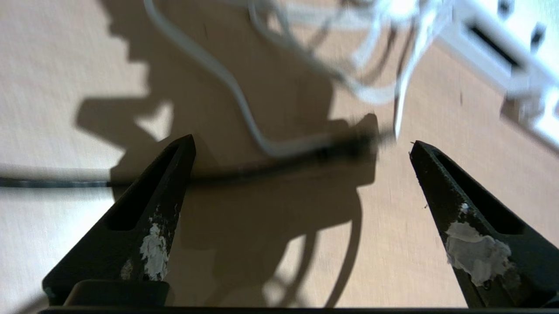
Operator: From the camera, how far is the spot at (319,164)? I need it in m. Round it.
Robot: About 0.16 m from the camera.
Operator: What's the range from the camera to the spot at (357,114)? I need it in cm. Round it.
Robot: 16 cm, roughly.
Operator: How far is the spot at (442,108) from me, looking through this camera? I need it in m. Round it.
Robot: It's 0.19 m away.
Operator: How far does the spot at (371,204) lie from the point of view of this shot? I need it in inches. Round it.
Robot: The camera is 7 in from the spot at (371,204).
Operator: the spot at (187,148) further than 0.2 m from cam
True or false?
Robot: false
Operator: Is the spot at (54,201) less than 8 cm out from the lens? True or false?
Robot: false
